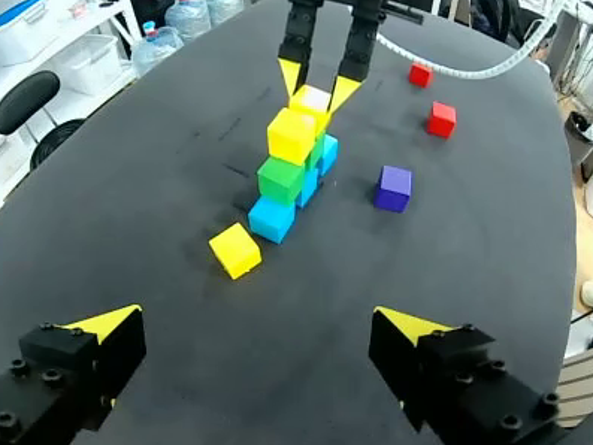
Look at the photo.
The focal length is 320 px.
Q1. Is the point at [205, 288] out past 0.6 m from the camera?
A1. no

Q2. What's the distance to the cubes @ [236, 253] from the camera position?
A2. ~0.249 m

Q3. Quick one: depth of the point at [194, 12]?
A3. ~1.426 m

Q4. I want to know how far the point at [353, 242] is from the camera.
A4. ~0.287 m

